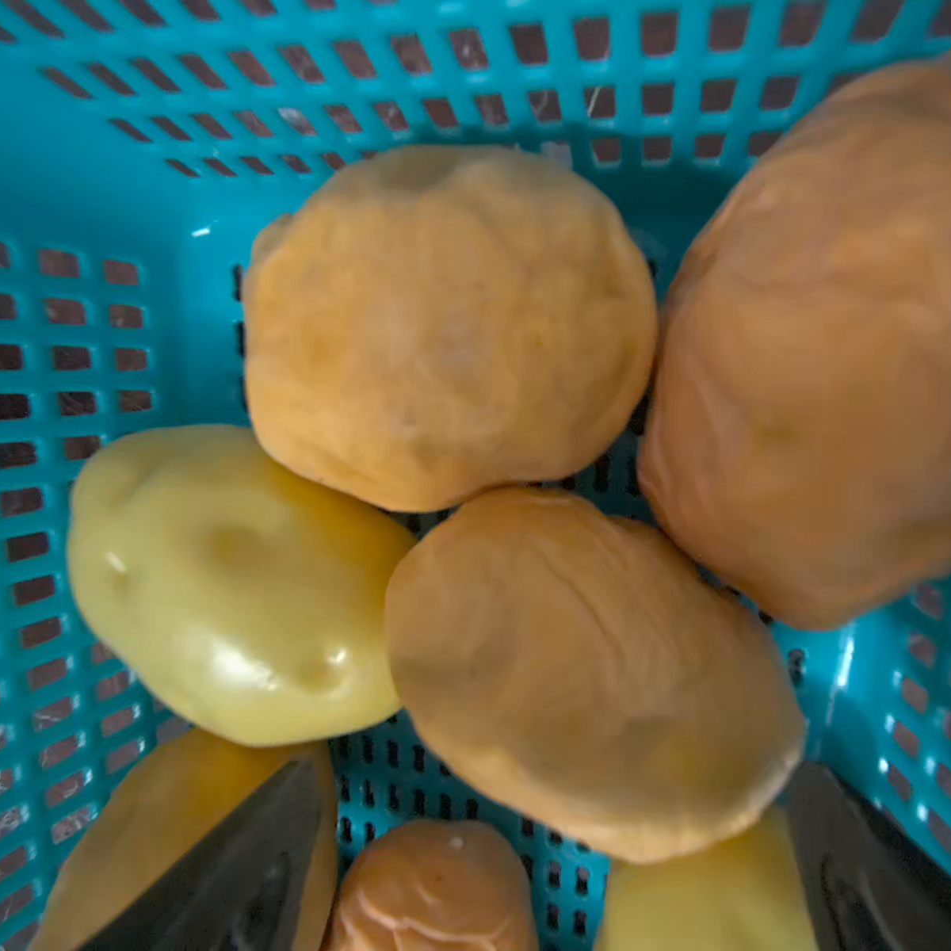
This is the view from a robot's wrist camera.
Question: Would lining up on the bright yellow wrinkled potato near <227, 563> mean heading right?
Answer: No.

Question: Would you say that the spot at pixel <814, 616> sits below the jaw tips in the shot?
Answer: No.

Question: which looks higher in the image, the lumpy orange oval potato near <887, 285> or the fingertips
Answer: The lumpy orange oval potato near <887, 285>.

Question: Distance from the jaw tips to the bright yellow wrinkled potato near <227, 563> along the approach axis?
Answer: 0.031 m.

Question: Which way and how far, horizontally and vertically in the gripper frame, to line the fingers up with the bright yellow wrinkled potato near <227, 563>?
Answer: Left 0.070 m / up 0.022 m.

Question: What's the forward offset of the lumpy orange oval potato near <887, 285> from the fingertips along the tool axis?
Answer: 0.013 m.

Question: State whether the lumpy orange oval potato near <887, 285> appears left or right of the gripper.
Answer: Right.

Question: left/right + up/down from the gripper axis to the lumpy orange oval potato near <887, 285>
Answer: Right 0.045 m / up 0.078 m.

